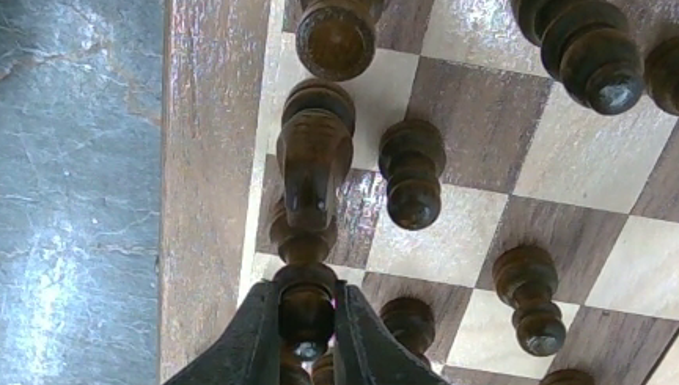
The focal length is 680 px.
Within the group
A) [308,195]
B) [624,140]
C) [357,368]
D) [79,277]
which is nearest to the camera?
[357,368]

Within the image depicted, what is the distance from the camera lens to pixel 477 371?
20.0 cm

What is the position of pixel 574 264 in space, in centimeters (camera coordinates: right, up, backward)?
(6.1, -1.9, -17.6)

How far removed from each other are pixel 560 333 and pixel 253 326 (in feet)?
0.256

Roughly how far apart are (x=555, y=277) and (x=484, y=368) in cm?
4.3

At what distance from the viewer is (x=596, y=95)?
106mm

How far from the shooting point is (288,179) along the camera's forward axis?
0.129 meters

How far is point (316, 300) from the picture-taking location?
5.09 inches

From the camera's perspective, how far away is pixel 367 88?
152 millimetres

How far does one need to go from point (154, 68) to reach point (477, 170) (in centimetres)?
8.7

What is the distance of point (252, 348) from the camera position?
0.103 metres

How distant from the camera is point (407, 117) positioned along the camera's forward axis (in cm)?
15.5

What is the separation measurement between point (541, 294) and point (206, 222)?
8.5cm

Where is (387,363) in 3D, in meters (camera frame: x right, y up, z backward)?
(0.007, -0.025, -0.096)

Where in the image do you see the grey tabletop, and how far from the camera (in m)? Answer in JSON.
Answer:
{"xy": [47, 282], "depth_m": 0.221}

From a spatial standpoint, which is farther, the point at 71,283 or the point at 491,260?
the point at 71,283

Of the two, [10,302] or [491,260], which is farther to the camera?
[10,302]

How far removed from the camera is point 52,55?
177 millimetres
